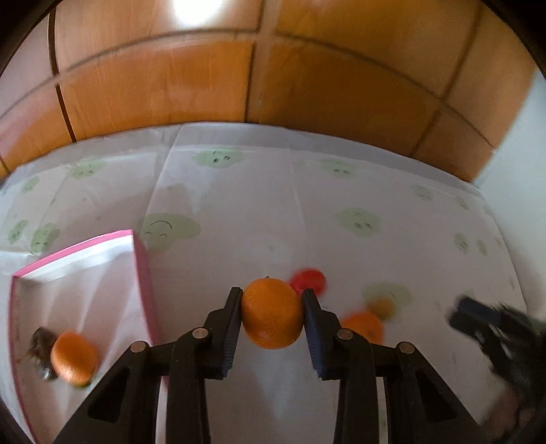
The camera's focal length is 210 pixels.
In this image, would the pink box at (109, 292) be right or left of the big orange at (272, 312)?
Left

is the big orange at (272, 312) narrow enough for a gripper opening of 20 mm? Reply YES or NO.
NO

